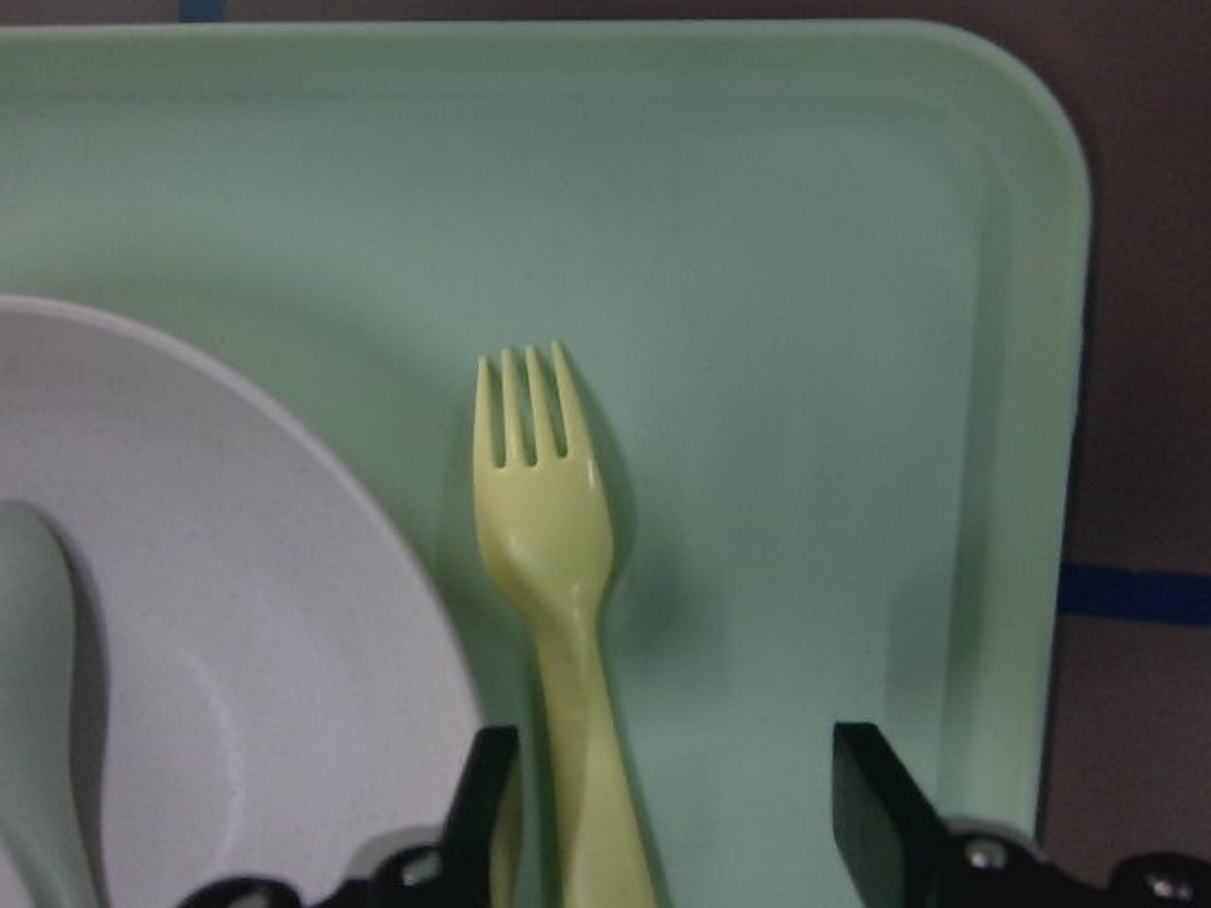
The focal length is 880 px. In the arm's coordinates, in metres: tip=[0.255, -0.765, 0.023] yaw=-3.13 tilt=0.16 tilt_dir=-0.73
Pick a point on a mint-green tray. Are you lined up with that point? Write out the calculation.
Mint-green tray: at (797, 237)
Spot straight below the gripper: (679, 746)
Gap right in the image ≈ 0.025 m
Gap up in the image ≈ 0.099 m
Image right, in the arm's axes = (cos(yaw), sin(yaw)) = (cos(-3.13), sin(-3.13)) = (-1.000, -0.012)
Image up, in the arm's axes = (-sin(yaw), cos(yaw)) = (0.012, -1.000)
Move = gap right × image right + gap up × image up = 0.025 × (-1.000, -0.012) + 0.099 × (0.012, -1.000) = (-0.024, -0.099) m
New position = tip + move = (0.255, -0.765) + (-0.024, -0.099) = (0.231, -0.864) m
Distance to move = √((-0.024)² + (-0.099)²) = 0.102 m
Lined up (within 0.02 m)? 0.102 ≥ 0.02, so no
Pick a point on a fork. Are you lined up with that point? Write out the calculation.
Fork: at (544, 530)
Spot straight below the gripper: (679, 746)
Gap right in the image ≈ -0.024 m
Gap up in the image ≈ 0.044 m
Image right, in the arm's axes = (cos(yaw), sin(yaw)) = (cos(-3.13), sin(-3.13)) = (-1.000, -0.012)
Image up, in the arm's axes = (-sin(yaw), cos(yaw)) = (0.012, -1.000)
Move = gap right × image right + gap up × image up = -0.024 × (-1.000, -0.012) + 0.044 × (0.012, -1.000) = (0.025, -0.044) m
New position = tip + move = (0.255, -0.765) + (0.025, -0.044) = (0.280, -0.809) m
Distance to move = √(0.025² + (-0.044)²) = 0.051 m
Lined up (within 0.02 m)? 0.051 ≥ 0.02, so no
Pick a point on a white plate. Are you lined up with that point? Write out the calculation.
White plate: at (279, 714)
Spot straight below the gripper: (679, 746)
Gap right in the image ≈ -0.081 m
Gap up in the image ≈ 0.007 m
Image right, in the arm's axes = (cos(yaw), sin(yaw)) = (cos(-3.13), sin(-3.13)) = (-1.000, -0.012)
Image up, in the arm's axes = (-sin(yaw), cos(yaw)) = (0.012, -1.000)
Move = gap right × image right + gap up × image up = -0.081 × (-1.000, -0.012) + 0.007 × (0.012, -1.000) = (0.081, -0.006) m
New position = tip + move = (0.255, -0.765) + (0.081, -0.006) = (0.336, -0.771) m
Distance to move = √(0.081² + (-0.006)²) = 0.081 m
Lined up (within 0.02 m)? 0.081 ≥ 0.02, so no
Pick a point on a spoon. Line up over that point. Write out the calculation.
Spoon: at (40, 823)
Spot straight below the gripper: (679, 746)
Gap right in the image ≈ -0.133 m
Gap up in the image ≈ -0.015 m
Image right, in the arm's axes = (cos(yaw), sin(yaw)) = (cos(-3.13), sin(-3.13)) = (-1.000, -0.012)
Image up, in the arm's axes = (-sin(yaw), cos(yaw)) = (0.012, -1.000)
Move = gap right × image right + gap up × image up = -0.133 × (-1.000, -0.012) + (-0.015) × (0.012, -1.000) = (0.133, 0.017) m
New position = tip + move = (0.255, -0.765) + (0.133, 0.017) = (0.388, -0.748) m
Distance to move = √(0.133² + 0.017²) = 0.134 m
Already lined up (within 0.02 m)? 0.134 ≥ 0.02, so no
